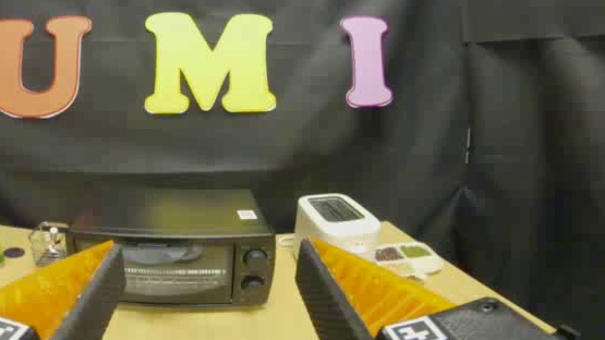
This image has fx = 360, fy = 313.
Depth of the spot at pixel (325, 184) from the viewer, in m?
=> 1.035 m
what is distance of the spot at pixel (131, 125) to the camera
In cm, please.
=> 80.6 cm
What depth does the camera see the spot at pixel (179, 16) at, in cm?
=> 82.3 cm
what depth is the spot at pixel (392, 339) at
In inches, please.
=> 3.2 in
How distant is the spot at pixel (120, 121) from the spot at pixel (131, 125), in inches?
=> 1.2 in
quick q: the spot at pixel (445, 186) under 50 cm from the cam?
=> No
